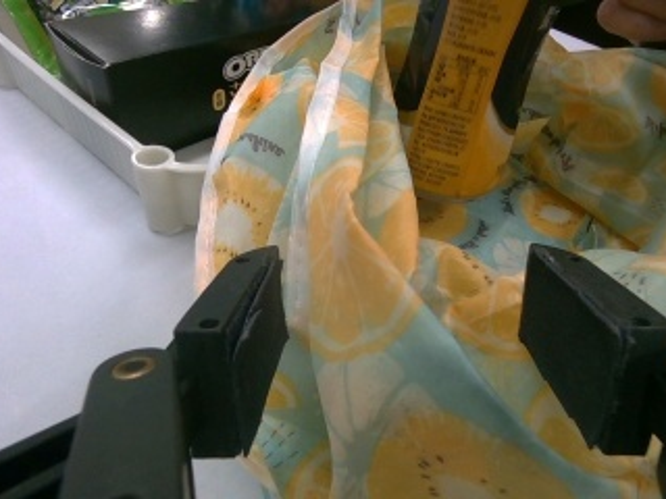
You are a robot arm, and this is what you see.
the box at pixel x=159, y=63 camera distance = 21.4cm.
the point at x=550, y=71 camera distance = 23.6cm.
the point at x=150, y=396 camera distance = 6.3cm.
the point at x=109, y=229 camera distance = 20.9cm.
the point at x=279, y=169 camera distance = 14.1cm.
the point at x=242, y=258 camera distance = 9.7cm.
